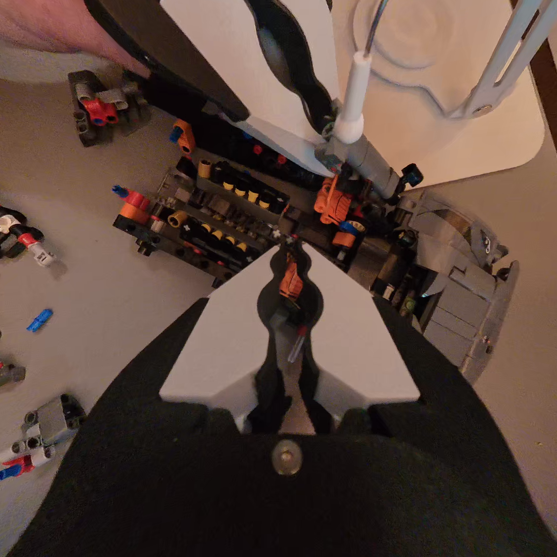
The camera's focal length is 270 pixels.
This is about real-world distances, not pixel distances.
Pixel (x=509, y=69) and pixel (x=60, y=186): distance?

about 283 mm

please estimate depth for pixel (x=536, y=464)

about 181 mm

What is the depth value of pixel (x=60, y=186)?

about 188 mm

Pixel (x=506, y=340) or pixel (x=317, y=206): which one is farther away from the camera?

pixel (x=506, y=340)

